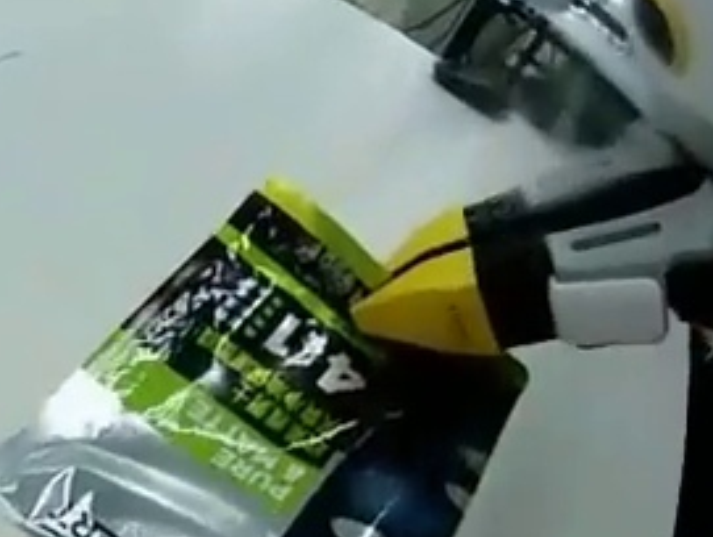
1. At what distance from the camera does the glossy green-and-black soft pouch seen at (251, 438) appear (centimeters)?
14.7cm
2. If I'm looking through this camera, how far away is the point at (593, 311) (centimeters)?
13.8cm
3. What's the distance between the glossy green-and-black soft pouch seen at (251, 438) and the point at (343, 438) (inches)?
1.1in
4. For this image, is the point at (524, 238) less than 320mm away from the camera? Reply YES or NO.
YES
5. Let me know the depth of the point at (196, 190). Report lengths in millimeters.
301mm
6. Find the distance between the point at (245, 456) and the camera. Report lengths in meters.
0.142m
